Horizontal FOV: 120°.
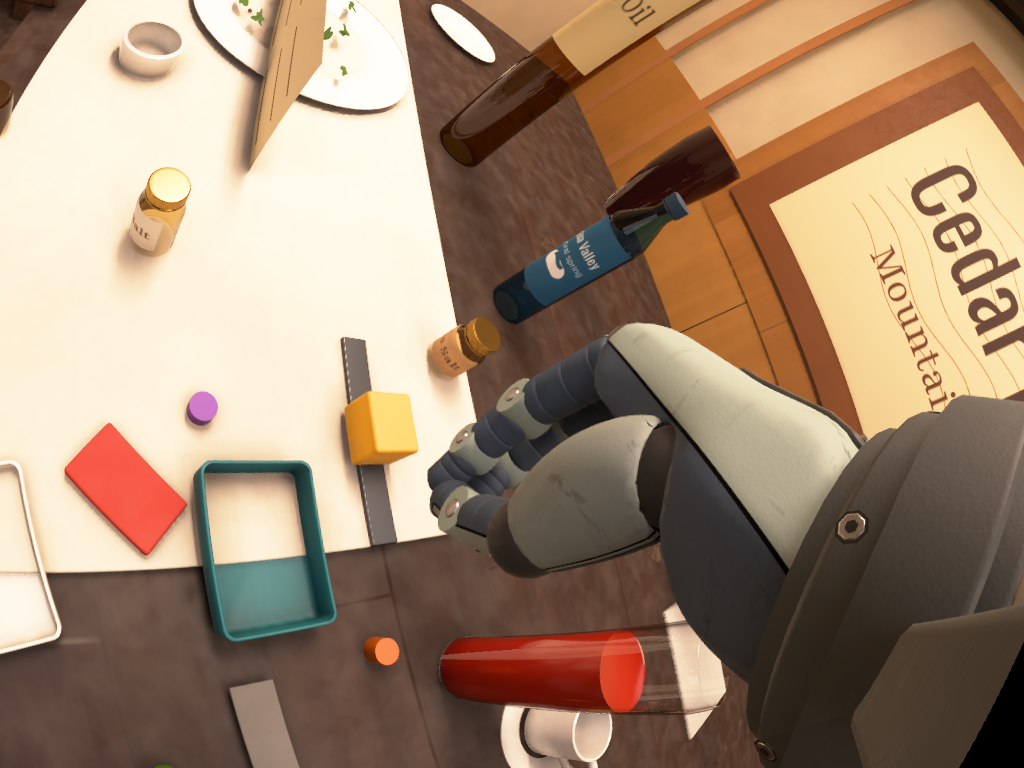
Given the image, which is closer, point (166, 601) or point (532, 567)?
point (532, 567)

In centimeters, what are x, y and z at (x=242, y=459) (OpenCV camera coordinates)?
(-23.2, 6.5, 37.5)

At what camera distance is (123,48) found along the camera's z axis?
1.112ft

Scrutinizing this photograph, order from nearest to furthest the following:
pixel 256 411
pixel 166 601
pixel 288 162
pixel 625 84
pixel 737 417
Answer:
pixel 737 417 < pixel 166 601 < pixel 256 411 < pixel 288 162 < pixel 625 84

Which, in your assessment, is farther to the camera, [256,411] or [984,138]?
[984,138]

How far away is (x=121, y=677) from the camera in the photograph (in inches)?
9.15

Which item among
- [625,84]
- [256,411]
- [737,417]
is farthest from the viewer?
[625,84]

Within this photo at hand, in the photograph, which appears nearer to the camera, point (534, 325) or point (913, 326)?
point (534, 325)

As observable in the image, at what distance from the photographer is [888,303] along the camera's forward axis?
1.500 meters

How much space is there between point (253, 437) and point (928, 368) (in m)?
2.058

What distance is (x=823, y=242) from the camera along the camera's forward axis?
66.28 inches

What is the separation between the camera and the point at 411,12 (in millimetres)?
952

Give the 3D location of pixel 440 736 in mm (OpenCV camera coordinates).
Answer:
(-73, 361, 408)

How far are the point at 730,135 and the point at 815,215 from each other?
0.665m

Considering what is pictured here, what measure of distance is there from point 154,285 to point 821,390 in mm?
2040

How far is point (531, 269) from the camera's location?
703 mm

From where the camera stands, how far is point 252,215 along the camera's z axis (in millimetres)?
461

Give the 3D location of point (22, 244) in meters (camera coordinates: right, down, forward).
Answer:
(-0.419, -0.119, 0.257)

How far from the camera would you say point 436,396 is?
579mm

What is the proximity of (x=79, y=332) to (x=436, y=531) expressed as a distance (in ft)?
1.317

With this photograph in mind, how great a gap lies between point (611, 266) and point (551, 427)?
21.02 inches

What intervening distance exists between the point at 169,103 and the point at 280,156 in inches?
6.39

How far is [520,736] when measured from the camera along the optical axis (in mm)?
476
